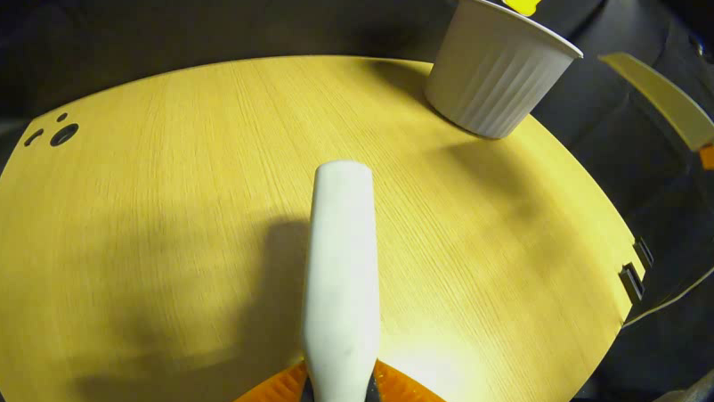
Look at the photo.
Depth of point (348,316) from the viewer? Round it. It's about 11 cm away.
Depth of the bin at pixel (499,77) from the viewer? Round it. It's about 31 cm away.
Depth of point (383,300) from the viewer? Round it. It's about 21 cm away.
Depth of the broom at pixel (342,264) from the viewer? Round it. It's about 12 cm away.
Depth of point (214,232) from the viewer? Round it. It's about 21 cm away.
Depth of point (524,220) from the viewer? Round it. It's about 31 cm away.
